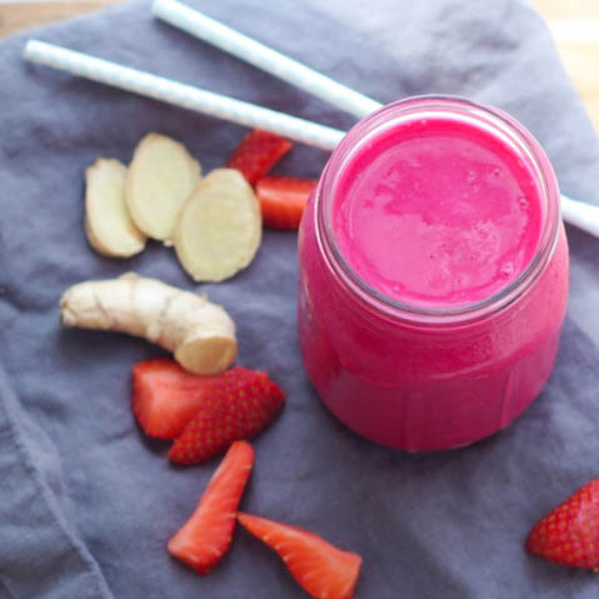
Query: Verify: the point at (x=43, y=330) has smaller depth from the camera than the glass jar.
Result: no
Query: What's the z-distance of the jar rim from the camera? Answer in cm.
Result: 52.2
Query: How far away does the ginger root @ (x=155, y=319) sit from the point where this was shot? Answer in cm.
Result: 58.0
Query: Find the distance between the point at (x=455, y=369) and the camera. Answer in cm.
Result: 51.8
